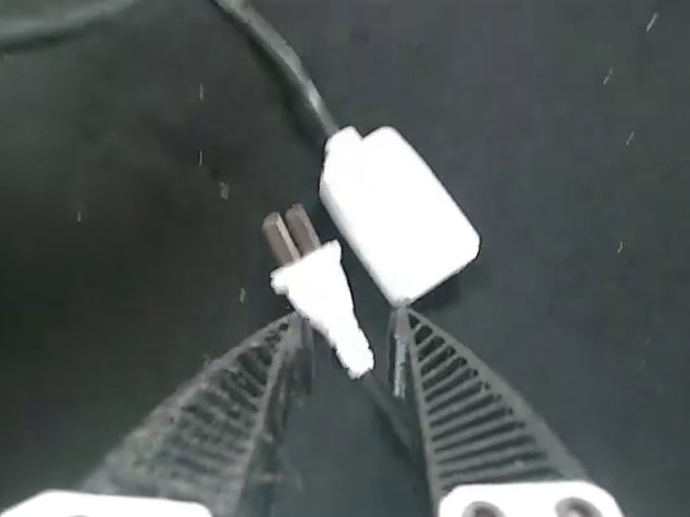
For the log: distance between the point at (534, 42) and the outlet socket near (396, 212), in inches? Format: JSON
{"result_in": 4}

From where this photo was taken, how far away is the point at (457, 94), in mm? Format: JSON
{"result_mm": 201}

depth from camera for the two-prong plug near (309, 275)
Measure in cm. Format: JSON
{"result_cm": 17}

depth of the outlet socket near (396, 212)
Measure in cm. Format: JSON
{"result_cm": 17}

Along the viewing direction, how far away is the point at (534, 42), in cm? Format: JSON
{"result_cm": 21}

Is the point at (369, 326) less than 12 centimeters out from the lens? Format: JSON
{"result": false}

